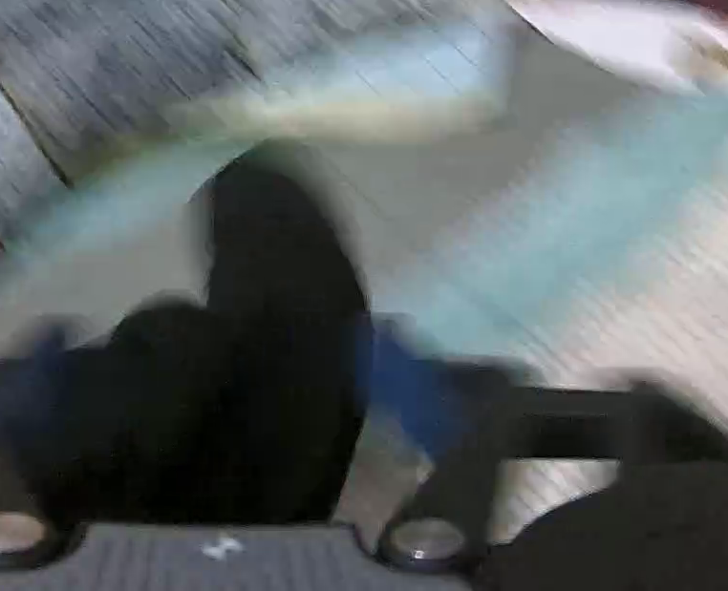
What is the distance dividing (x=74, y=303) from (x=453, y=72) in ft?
1.046

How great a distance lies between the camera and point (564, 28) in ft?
1.693

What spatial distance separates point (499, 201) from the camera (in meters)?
0.394

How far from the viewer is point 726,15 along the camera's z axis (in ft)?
1.676

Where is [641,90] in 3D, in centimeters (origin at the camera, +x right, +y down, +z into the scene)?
(18.2, -12.1, 41.9)

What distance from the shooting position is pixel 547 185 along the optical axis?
386 millimetres

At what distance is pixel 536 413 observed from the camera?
3.49 inches

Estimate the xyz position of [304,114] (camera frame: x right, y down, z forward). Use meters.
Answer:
(-0.045, -0.139, 0.533)

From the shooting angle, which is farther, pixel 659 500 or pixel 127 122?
pixel 127 122

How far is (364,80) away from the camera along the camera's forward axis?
535mm

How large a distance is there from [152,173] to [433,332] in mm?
324

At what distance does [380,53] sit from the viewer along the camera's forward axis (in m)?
0.548

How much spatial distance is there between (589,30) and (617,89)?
0.319ft

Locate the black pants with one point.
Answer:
(271, 310)

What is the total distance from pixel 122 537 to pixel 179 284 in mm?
388

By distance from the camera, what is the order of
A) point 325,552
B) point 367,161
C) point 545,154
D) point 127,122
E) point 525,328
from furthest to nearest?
1. point 127,122
2. point 367,161
3. point 545,154
4. point 525,328
5. point 325,552

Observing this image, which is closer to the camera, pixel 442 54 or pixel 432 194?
pixel 432 194

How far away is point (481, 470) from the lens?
74mm
